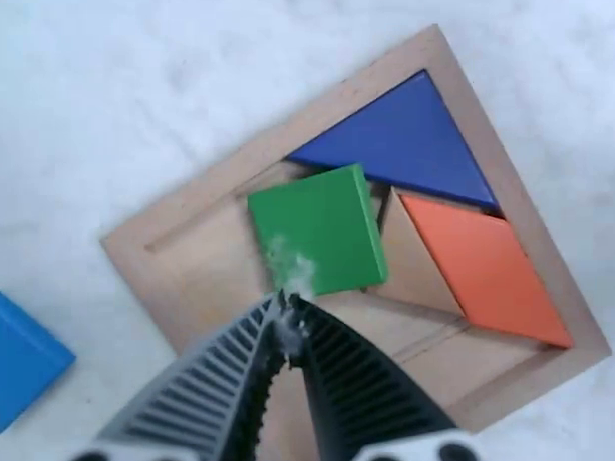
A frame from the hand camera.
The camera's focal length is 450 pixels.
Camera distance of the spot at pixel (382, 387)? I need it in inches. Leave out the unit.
3.6
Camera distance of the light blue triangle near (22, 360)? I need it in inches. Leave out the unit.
5.8
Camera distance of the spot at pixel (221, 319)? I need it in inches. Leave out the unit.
6.0
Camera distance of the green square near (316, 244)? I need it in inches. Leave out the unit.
5.5
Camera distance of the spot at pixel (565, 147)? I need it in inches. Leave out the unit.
5.8
